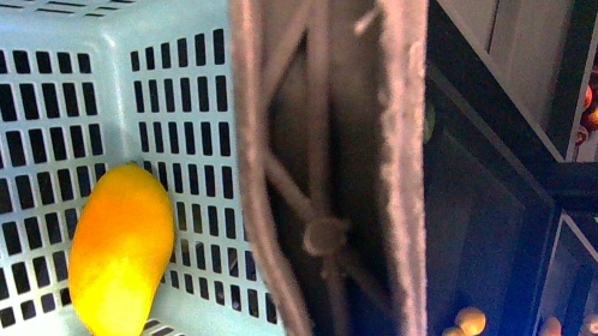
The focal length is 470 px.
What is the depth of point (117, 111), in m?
0.313
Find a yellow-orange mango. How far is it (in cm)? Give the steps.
Pixel: (123, 251)
Edge pixels: (90, 332), (148, 173)
Span in pixels = sqrt((148 - 90)^2 + (332 - 173)^2) = 169 px
Real span: about 10.8 cm
Distance = focal length * real span / span in pixels = 470 * 10.8 / 169 = 30.0 cm
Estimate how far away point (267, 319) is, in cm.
29.2
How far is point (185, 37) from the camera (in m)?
0.265
